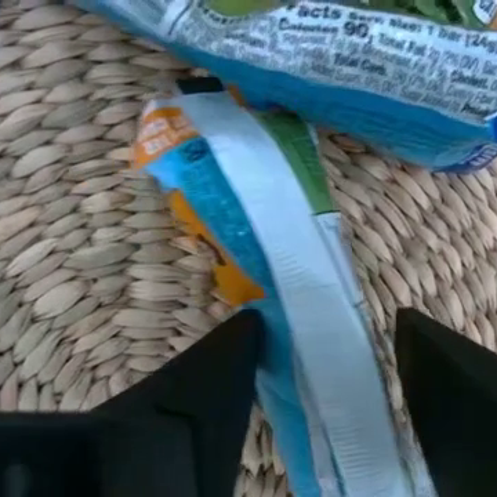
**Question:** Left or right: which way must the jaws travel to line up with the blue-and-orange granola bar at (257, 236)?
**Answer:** Left.

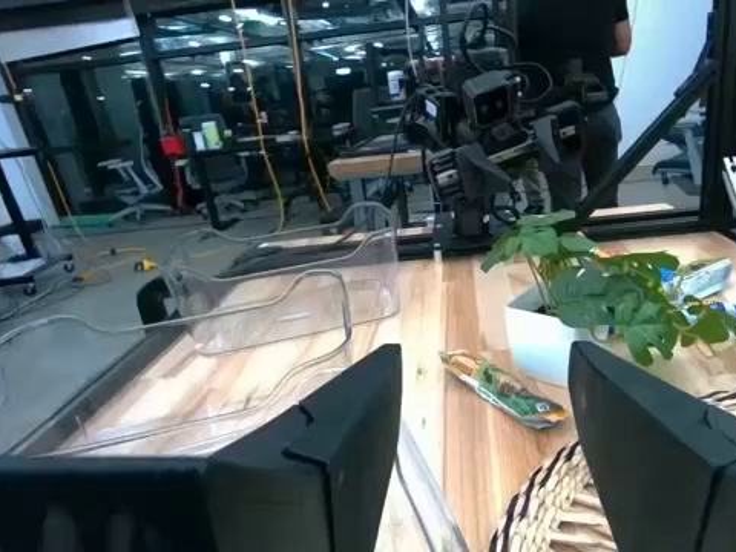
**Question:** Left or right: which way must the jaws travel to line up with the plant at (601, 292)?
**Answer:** Right.

